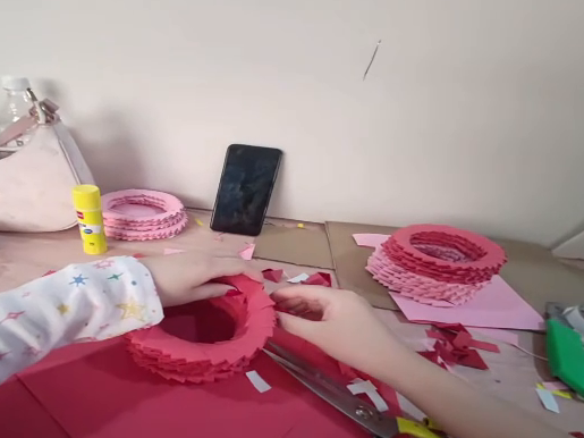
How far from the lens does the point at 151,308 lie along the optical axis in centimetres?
23.2

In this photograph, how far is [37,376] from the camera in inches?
8.68

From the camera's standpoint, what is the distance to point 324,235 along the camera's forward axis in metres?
0.581

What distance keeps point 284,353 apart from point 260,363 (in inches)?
1.09

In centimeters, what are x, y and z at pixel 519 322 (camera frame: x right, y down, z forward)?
(24.9, 15.9, 46.1)

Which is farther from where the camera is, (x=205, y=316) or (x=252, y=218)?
(x=252, y=218)

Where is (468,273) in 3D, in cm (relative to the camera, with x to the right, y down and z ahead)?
(18.0, 8.0, 43.1)

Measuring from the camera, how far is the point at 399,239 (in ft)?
1.519

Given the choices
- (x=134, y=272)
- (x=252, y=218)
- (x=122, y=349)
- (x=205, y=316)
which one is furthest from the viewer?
(x=252, y=218)

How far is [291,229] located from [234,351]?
0.362 metres

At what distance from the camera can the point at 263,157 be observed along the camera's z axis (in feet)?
1.712

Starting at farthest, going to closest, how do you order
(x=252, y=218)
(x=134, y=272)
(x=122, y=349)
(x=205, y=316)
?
(x=252, y=218) > (x=205, y=316) > (x=122, y=349) > (x=134, y=272)

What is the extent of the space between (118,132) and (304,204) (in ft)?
1.052

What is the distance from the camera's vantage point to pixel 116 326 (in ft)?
0.731

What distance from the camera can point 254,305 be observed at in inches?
11.37

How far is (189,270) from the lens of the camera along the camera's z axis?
0.861ft

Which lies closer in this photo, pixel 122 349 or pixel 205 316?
pixel 122 349

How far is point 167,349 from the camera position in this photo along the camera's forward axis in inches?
8.99

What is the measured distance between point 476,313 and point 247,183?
0.349 m

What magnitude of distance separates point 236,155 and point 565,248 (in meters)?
0.535

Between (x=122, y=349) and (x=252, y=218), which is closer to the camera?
(x=122, y=349)

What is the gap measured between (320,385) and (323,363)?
3.4cm

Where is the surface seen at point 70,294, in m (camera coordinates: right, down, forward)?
(-0.146, 0.064, 0.203)
